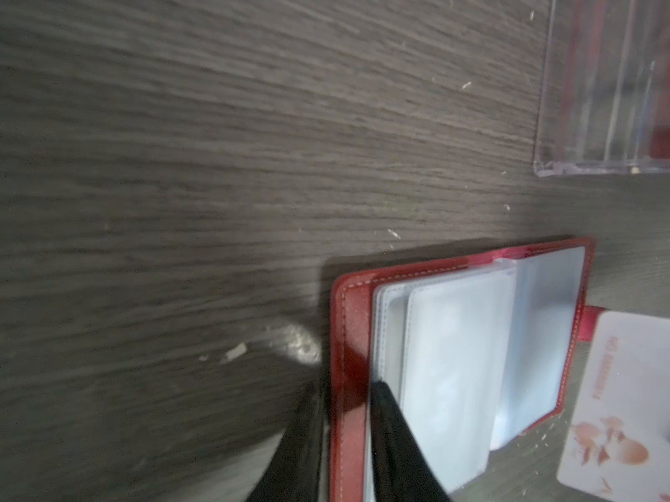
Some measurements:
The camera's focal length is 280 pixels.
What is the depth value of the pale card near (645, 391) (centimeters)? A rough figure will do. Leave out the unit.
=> 11
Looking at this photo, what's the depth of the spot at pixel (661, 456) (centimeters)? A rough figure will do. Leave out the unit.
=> 11
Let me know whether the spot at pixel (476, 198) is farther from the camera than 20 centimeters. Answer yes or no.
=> no
